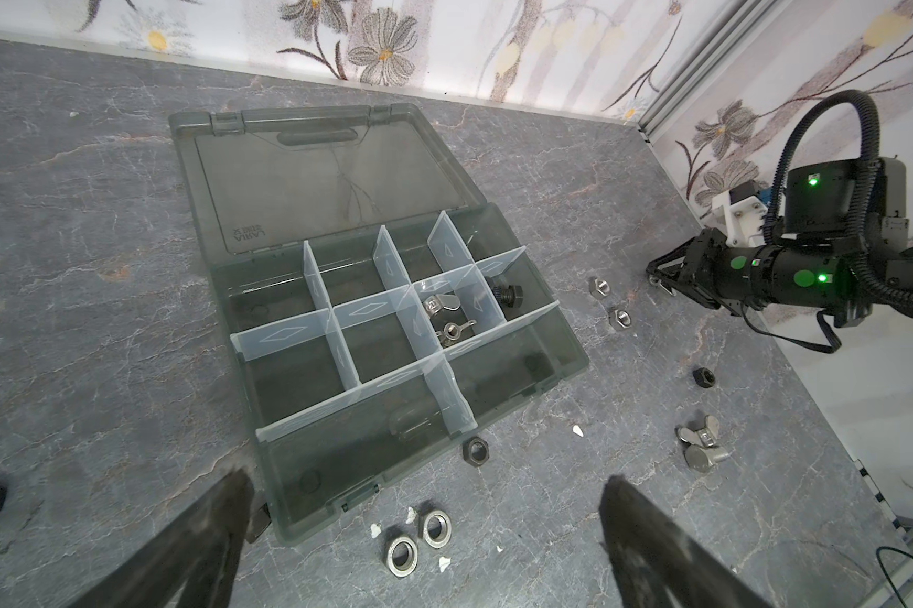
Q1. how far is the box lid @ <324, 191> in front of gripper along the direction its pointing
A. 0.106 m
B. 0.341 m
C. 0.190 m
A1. B

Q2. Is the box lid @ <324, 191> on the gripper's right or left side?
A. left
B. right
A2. A

